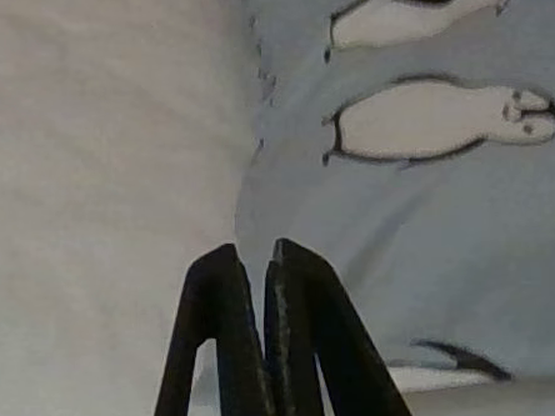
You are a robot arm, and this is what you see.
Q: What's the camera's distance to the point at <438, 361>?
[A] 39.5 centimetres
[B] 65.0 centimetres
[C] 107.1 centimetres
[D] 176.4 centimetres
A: A
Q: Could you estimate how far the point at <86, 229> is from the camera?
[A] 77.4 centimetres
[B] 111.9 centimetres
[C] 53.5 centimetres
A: C
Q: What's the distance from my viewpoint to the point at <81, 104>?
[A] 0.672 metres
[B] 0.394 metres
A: A
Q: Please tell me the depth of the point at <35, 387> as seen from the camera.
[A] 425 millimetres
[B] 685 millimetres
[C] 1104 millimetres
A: A
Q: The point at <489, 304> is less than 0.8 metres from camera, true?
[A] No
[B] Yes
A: B
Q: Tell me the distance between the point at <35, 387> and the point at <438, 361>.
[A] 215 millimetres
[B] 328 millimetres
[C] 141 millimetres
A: A
